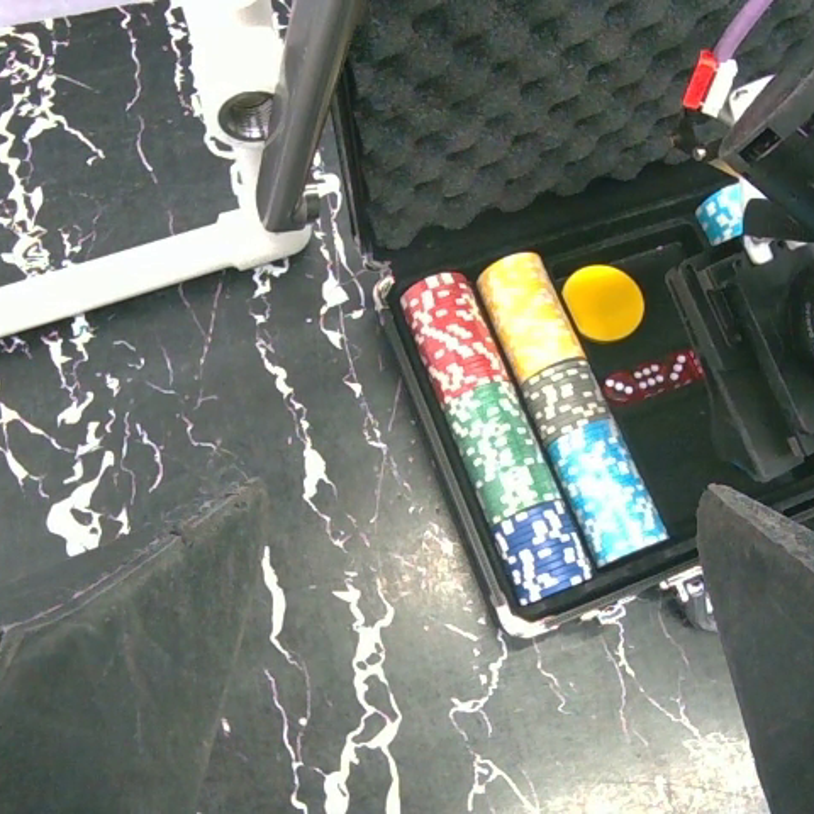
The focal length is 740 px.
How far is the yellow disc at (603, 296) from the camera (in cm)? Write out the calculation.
Real size ≈ 4.8 cm
Opposite edges: (590, 266), (621, 338)
Apparent size = sqrt((621 - 590)^2 + (338 - 266)^2) = 78 px
Depth = focal length * real size / apparent size = 740 * 4.8 / 78 = 45.5 cm
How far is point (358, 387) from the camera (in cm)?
41.8
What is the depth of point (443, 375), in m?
0.379
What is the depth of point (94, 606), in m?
0.087
